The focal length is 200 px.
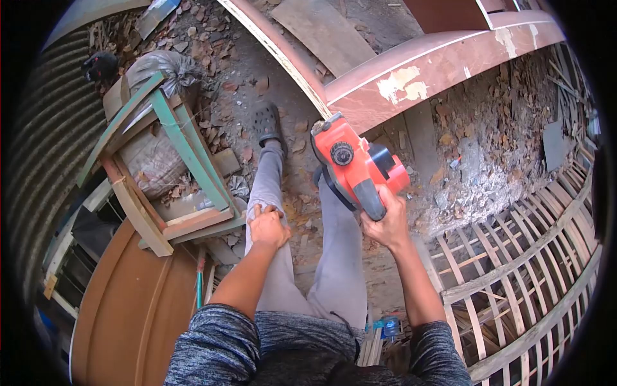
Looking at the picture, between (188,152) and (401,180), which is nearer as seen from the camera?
(401,180)

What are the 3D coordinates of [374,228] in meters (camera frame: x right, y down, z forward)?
(0.121, 0.059, 0.333)

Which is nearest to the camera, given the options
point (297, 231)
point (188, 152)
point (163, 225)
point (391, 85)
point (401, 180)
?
point (391, 85)

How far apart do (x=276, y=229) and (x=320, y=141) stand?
253 millimetres

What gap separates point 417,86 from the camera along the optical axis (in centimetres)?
32.1

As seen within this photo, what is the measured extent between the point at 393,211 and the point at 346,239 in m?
0.279

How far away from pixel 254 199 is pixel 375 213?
0.418 meters

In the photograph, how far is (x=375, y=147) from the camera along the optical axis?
0.345 meters

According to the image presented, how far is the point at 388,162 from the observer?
34.7 centimetres

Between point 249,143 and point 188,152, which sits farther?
point 249,143

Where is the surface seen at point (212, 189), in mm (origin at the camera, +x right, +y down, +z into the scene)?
(-372, -22, 718)

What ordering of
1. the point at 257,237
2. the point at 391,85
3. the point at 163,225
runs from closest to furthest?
the point at 391,85 → the point at 257,237 → the point at 163,225

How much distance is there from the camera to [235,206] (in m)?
0.844

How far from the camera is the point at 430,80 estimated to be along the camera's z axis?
0.306m

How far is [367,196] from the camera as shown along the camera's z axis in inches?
12.78

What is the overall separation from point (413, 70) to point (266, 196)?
0.544m

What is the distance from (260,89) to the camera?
723 mm

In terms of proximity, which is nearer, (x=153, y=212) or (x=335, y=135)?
(x=335, y=135)

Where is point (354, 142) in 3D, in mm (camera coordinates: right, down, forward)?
(92, -101, 361)

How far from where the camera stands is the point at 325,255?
23.56 inches

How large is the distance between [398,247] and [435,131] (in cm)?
74.2

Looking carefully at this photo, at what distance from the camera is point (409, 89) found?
0.328 metres

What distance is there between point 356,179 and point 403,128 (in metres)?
0.624
